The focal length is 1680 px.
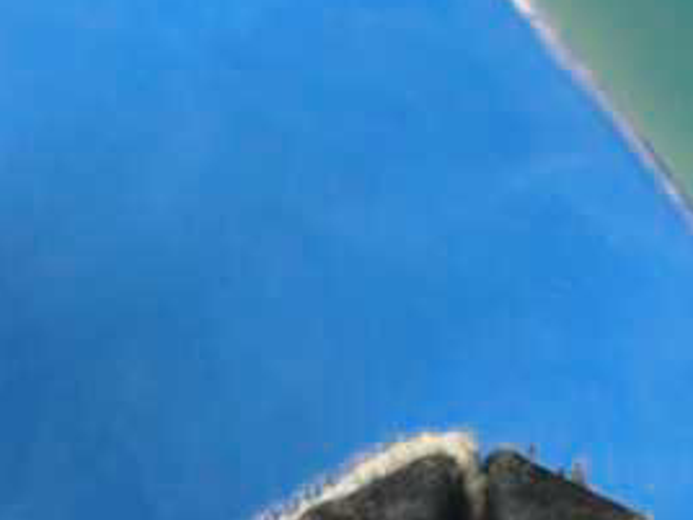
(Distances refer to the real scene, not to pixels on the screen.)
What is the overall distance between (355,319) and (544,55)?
0.072 m

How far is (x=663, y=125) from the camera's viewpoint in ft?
1.155

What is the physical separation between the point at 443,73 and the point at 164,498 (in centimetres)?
10.6

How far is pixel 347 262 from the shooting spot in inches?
13.25

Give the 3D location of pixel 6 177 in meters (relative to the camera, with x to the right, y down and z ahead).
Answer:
(-0.066, -0.016, 0.338)

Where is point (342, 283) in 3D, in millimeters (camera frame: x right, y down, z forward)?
(-1, 5, 335)

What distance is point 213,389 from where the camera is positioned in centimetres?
32.5

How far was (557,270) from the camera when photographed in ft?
1.111

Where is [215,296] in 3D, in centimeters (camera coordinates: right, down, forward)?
(-2.5, 0.7, 33.2)

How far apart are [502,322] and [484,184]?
30 mm

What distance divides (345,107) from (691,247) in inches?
3.01

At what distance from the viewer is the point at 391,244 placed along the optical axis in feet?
1.111

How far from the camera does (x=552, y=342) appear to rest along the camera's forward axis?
33.3cm

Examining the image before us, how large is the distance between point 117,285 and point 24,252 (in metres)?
0.019

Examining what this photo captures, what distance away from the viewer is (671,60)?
35.8cm

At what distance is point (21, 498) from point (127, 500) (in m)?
0.019

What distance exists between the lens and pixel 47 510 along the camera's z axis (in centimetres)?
31.4

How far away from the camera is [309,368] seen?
0.328 m
